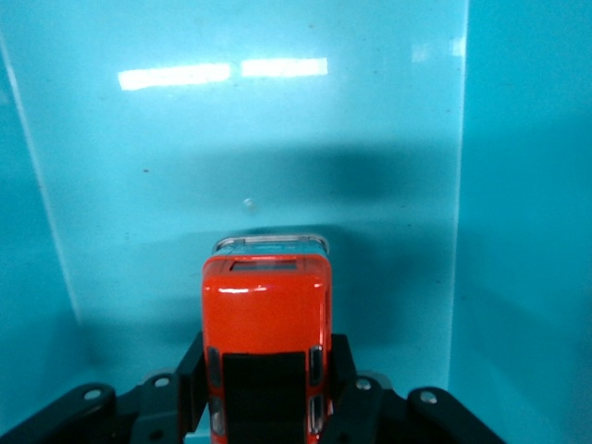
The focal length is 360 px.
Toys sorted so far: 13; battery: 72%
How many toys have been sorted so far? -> 13 toys
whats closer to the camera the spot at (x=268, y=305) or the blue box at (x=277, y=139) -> The spot at (x=268, y=305)
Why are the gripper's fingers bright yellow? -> They aren't yellow; the gripper's fingers are black.
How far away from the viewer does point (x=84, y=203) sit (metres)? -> 0.19 metres
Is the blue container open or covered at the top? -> Open at the top.
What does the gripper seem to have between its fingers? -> It has a red toy vehicle with a black section on top between its black fingers.
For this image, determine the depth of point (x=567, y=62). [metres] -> 0.12 metres
